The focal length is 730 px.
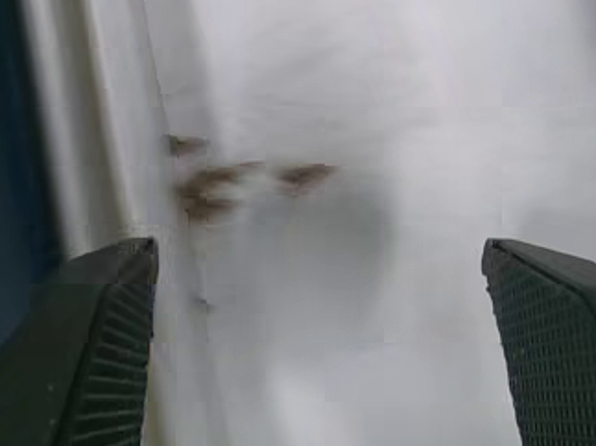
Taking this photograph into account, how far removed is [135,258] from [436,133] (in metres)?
0.062

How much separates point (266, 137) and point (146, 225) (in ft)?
0.086

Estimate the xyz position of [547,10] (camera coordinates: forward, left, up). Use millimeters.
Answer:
(132, -45, 39)

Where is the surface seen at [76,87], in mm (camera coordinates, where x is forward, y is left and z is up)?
(126, 39, 24)

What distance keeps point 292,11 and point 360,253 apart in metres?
0.045

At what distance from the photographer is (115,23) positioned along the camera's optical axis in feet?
0.416

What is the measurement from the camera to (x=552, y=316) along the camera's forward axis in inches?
3.32

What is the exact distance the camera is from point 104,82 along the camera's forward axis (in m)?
0.126

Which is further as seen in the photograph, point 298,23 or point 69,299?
point 298,23

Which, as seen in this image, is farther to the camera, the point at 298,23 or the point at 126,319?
the point at 298,23

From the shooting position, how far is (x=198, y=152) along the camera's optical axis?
0.127 meters

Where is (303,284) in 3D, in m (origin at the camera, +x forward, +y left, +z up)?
(0.128, -0.001, -0.011)

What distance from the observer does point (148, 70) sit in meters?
0.127

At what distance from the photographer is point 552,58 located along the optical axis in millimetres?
130

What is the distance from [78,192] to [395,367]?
62mm

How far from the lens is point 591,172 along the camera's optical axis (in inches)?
4.96

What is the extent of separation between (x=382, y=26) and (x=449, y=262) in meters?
0.043

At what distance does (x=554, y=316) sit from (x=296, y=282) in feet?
0.173

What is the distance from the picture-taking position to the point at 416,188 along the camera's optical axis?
127 millimetres

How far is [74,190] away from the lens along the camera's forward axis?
0.123m
